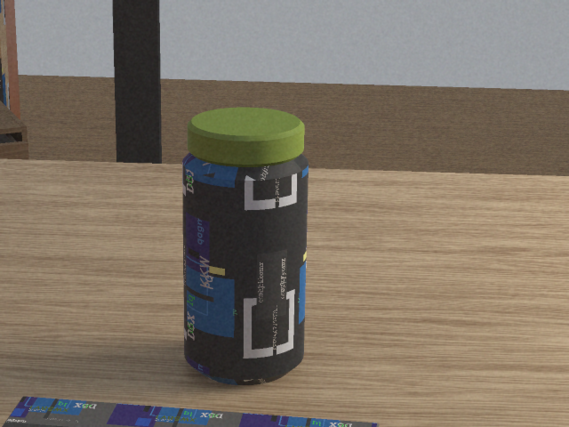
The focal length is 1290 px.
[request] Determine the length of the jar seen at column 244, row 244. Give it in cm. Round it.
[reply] The estimate for the length of the jar seen at column 244, row 244 is 13 centimetres.
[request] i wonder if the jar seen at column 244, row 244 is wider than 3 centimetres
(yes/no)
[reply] yes
